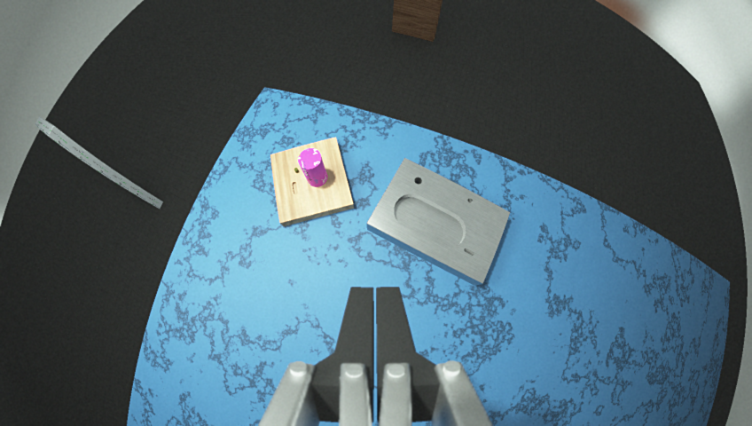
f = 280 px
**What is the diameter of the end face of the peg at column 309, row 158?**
3.0 centimeters.

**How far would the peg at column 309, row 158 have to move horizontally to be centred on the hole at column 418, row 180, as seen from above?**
14.2 centimeters.

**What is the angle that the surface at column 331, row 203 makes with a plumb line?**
89 deg.

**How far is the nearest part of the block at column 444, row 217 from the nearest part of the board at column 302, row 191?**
3.1 centimeters.

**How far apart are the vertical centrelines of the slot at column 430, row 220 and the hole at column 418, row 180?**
5.8 centimeters.

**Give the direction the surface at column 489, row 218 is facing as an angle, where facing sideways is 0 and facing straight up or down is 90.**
90 deg.

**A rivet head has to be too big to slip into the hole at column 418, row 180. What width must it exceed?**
1.1 centimeters.

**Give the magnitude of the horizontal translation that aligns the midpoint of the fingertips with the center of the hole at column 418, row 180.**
17.4 centimeters.

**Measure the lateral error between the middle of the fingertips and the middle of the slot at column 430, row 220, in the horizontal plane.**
13.0 centimeters.

